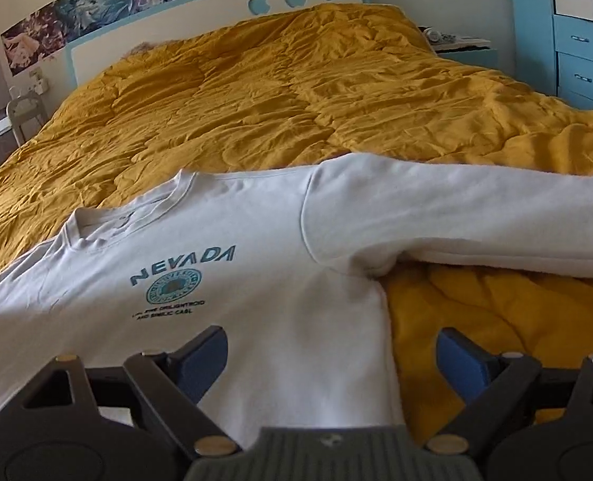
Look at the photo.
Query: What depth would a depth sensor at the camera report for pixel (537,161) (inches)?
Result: 12.7 inches
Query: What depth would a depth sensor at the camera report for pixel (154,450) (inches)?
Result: 2.2 inches
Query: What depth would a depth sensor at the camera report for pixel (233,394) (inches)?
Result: 7.2 inches
